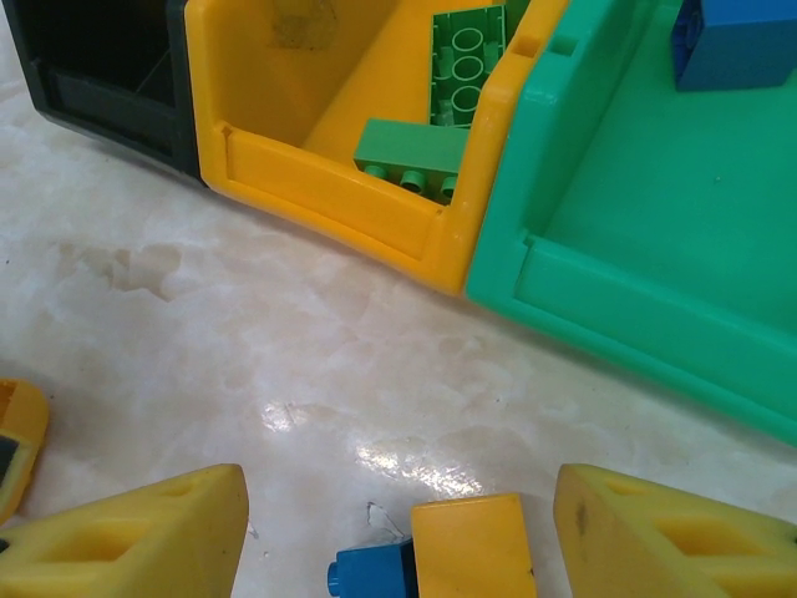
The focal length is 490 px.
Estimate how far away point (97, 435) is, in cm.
20.9
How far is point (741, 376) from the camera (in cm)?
13.0
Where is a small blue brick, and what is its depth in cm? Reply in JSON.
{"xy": [372, 579], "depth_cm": 13.8}
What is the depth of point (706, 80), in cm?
19.3
